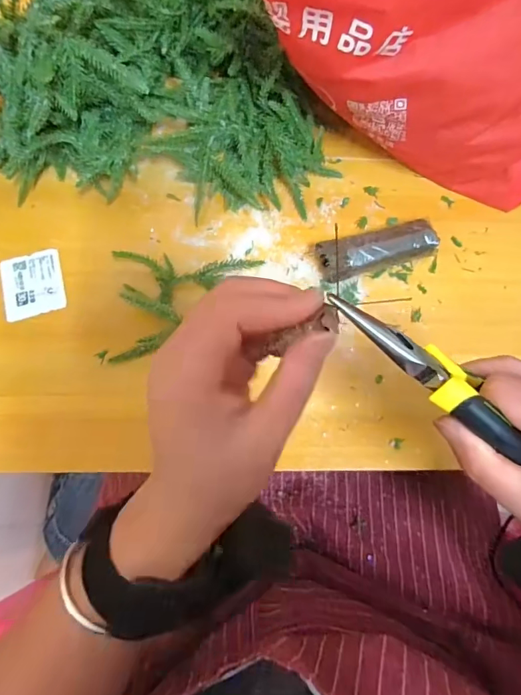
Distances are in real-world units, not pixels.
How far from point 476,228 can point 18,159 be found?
16.95 inches

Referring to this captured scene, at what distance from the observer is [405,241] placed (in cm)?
38.7

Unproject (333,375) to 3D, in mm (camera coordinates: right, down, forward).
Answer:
(63, 21, 387)

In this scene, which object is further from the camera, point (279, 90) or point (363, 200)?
point (363, 200)

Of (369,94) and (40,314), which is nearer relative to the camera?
(369,94)

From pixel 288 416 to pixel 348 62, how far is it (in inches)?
10.40

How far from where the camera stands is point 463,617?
1.263ft

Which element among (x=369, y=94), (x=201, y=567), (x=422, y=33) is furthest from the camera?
(x=369, y=94)

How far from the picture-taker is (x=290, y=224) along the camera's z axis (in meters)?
0.420

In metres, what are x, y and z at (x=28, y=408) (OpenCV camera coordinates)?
(-0.194, 0.047, 0.405)

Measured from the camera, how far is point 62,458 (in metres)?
0.406

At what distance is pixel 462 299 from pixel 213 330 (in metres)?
0.314

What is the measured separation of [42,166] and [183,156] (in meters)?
0.139

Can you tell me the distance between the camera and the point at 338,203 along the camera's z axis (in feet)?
1.392

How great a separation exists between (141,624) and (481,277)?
14.82 inches

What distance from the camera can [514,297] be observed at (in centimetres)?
40.6

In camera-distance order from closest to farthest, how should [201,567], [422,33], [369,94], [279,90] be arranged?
[201,567] → [422,33] → [369,94] → [279,90]

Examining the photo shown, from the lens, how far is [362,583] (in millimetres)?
410

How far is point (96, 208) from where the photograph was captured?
0.425 m

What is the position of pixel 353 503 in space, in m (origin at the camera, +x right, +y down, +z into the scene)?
(0.090, 0.144, 0.445)

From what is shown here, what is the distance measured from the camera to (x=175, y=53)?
1.327 ft

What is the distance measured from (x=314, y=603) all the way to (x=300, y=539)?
2.67 inches

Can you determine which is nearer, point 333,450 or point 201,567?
point 201,567
